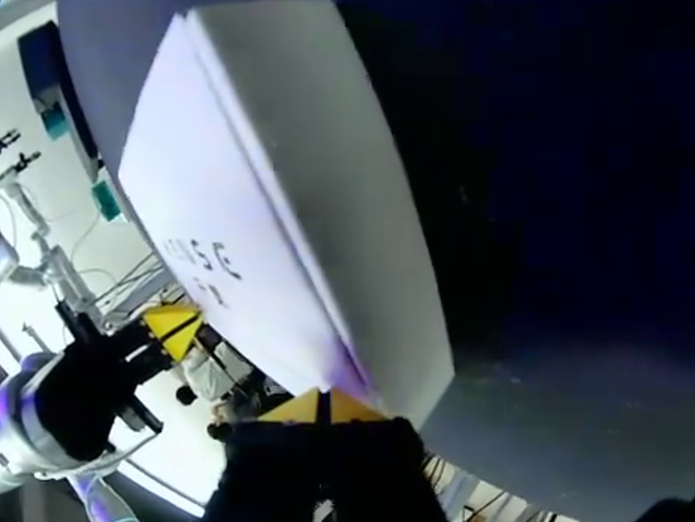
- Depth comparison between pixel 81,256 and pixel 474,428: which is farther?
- pixel 81,256
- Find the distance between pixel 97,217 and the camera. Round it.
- 216 centimetres
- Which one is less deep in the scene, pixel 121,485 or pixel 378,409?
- pixel 378,409
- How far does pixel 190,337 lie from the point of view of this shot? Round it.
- 21 centimetres
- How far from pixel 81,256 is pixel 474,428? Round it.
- 318 centimetres
